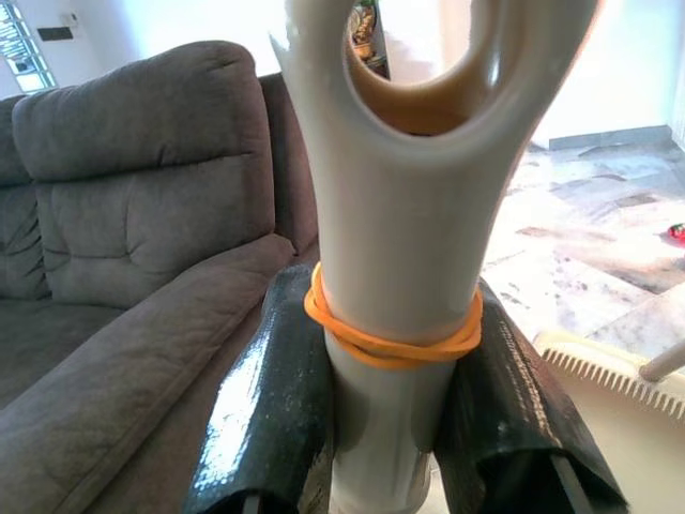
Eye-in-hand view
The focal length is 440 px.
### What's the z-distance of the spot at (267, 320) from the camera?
6.9 cm.

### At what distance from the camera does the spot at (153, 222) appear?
86.7 cm.

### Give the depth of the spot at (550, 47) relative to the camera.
5.6 cm.

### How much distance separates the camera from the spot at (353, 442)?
7.2 cm.

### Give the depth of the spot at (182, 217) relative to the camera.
84.0 cm.

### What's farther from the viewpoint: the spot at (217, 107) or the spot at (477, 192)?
The spot at (217, 107).

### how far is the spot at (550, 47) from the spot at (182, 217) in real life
85.6 cm.

